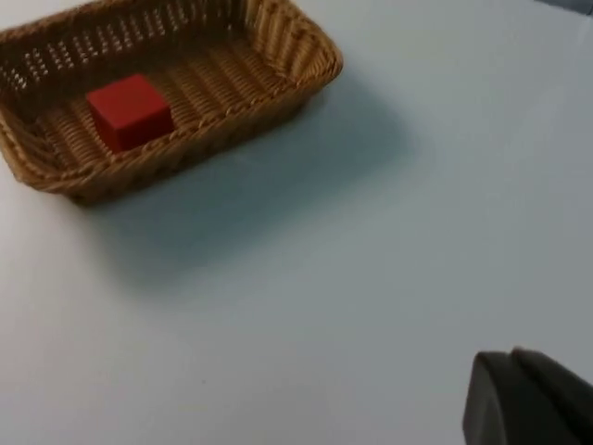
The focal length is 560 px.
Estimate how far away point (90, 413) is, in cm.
39.3
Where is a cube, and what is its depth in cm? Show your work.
Pixel: (129, 111)
Endpoints: (96, 127), (163, 98)
Size in the image = √((163 - 96)² + (127 - 98)²) = 73 px
Physical size ≈ 6.4 cm
Depth = focal length · physical size / size in the image = 560 · 6.4 / 73 = 49.1 cm
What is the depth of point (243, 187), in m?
0.501
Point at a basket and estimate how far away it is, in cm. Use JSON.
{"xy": [305, 47], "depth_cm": 52.9}
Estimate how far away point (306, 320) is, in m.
0.438
